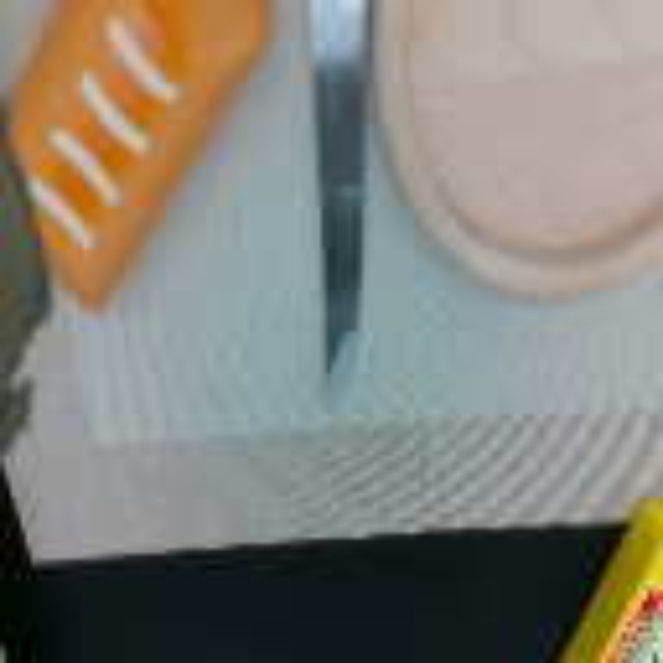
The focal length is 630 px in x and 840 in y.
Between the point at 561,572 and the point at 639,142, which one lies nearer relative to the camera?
the point at 639,142

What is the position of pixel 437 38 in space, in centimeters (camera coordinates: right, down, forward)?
(3.3, -6.9, 19.6)

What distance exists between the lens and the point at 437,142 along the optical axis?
207 millimetres

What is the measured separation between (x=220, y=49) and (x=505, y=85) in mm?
89

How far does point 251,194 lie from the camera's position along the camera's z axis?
8.62 inches

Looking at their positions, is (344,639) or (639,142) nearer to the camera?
(639,142)

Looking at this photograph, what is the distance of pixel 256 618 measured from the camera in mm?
289

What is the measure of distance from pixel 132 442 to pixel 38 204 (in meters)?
0.09

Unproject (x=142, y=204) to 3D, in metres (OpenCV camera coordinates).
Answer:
(-0.058, -0.031, 0.195)

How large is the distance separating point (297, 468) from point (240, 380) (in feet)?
0.13

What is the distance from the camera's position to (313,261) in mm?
228

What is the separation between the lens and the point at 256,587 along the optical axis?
0.28 m

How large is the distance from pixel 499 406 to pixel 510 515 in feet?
0.14

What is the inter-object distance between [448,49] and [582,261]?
7.0 centimetres

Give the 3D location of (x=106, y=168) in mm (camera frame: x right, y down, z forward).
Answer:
(-66, -38, 187)

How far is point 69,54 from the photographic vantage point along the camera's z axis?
17.8 cm

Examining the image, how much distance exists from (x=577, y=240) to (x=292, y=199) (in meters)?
0.10

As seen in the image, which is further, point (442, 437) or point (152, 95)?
point (442, 437)

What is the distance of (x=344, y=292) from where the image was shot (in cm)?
23.0

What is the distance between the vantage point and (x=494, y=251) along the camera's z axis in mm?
213

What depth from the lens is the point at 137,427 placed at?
0.822 feet
